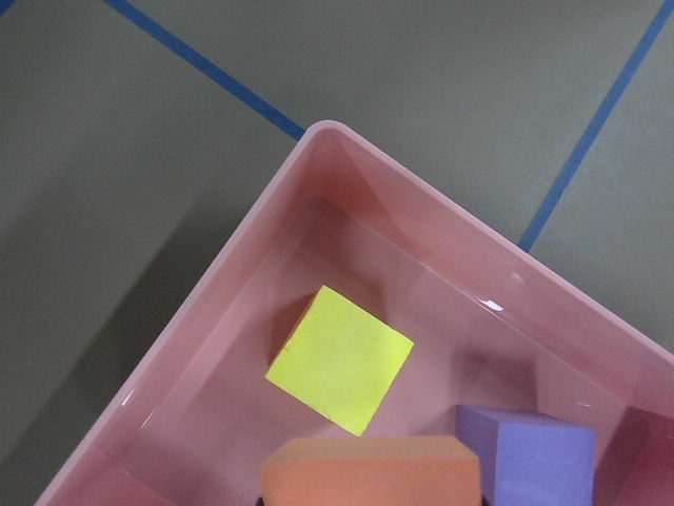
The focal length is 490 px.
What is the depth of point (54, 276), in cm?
31.9
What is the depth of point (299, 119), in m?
0.352
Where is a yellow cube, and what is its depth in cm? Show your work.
Pixel: (340, 359)
Endpoints: (292, 330), (387, 391)
Size in pixels = sqrt((387 - 292)**2 + (391 - 330)**2) = 113 px
Real size ~ 6.4 cm
Distance from the camera = focal length * real size / size in pixels = 490 * 6.4 / 113 = 27.8 cm
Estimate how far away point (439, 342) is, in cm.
34.2
